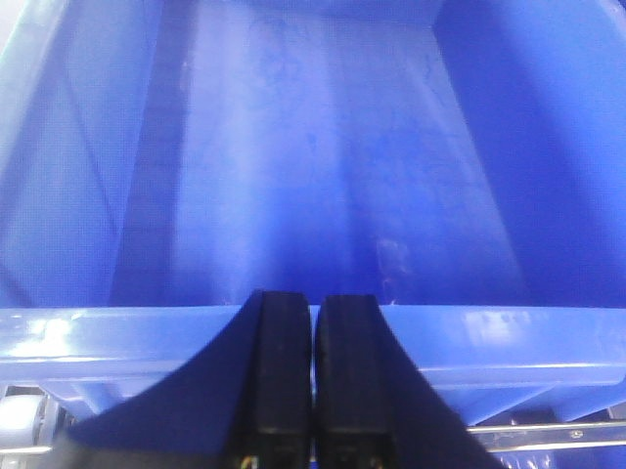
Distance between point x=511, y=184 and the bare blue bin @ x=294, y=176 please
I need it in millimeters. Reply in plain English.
I'd say 184 mm.

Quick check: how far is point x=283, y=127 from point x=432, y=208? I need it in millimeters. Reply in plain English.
My estimate is 151 mm.

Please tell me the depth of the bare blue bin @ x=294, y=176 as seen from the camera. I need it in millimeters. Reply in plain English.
408 mm from the camera.

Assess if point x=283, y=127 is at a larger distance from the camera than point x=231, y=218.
yes

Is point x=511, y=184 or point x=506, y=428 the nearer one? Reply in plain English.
The nearer one is point x=506, y=428.

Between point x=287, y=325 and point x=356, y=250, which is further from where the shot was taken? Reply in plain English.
The more distant is point x=356, y=250.

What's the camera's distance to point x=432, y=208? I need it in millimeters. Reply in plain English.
Somewhere near 414 mm.

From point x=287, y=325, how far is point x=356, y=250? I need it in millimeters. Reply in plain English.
Estimated: 278 mm.

